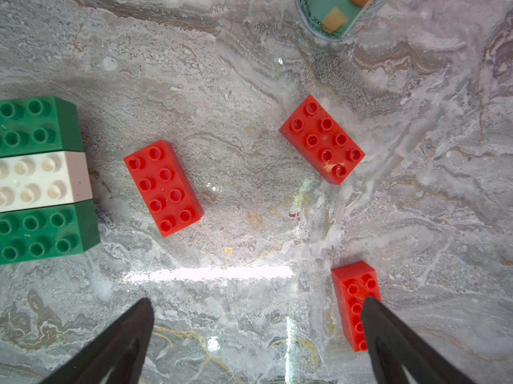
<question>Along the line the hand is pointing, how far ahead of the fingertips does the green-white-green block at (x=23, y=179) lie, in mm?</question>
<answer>61</answer>
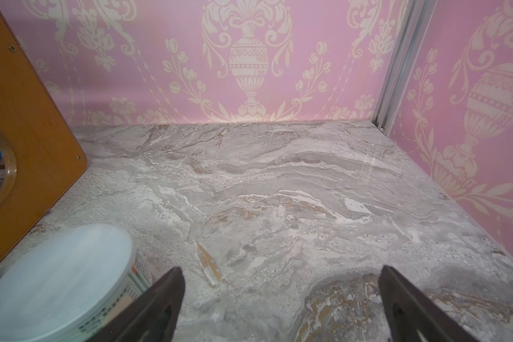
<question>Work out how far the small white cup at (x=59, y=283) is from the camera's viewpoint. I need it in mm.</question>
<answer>116</answer>
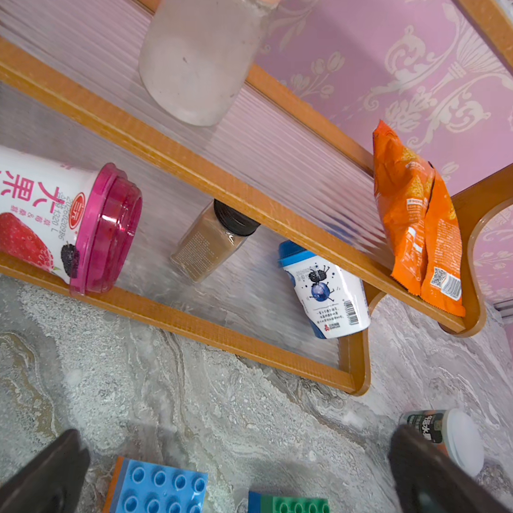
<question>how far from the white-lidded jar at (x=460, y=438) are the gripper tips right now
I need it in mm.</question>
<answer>416</answer>
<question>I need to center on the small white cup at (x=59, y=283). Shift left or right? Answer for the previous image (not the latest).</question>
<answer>left</answer>
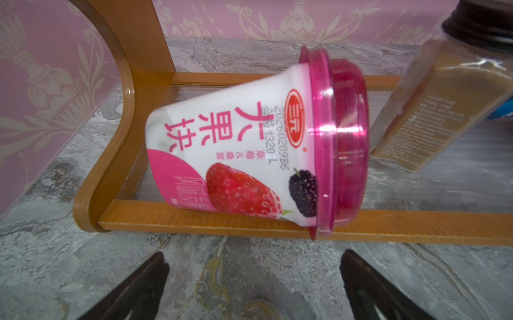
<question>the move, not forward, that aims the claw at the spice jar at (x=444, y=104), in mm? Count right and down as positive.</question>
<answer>[115, -65]</answer>
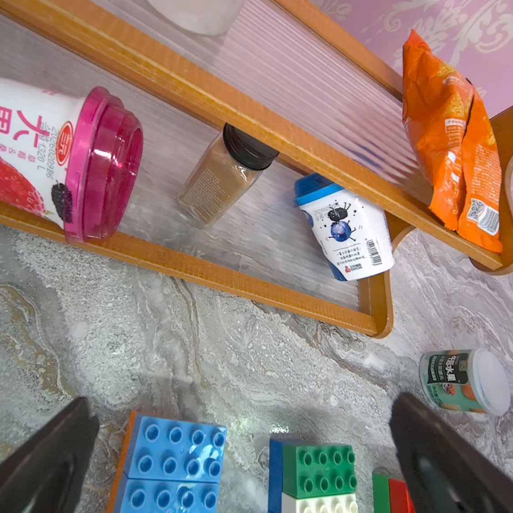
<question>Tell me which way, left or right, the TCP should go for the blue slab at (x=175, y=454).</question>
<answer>left</answer>
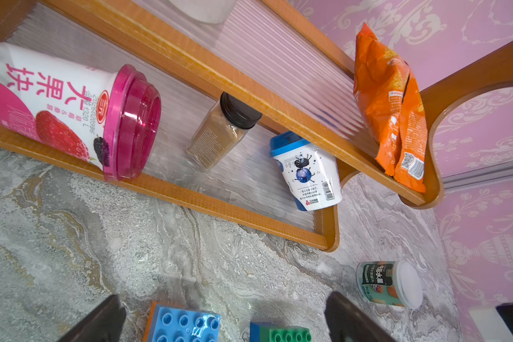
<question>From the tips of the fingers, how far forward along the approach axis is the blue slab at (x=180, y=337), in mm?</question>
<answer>48</answer>
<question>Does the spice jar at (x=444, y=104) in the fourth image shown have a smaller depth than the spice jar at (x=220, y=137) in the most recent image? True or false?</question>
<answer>true</answer>
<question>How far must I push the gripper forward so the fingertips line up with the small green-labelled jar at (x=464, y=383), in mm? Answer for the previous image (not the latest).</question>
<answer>183</answer>
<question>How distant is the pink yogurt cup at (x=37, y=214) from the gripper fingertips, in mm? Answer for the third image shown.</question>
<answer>192</answer>
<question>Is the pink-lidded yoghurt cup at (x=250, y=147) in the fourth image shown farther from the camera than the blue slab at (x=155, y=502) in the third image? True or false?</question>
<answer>false</answer>
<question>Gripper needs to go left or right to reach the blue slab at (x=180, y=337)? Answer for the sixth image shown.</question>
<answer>left</answer>
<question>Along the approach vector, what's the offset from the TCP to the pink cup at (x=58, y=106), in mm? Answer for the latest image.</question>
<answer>104</answer>
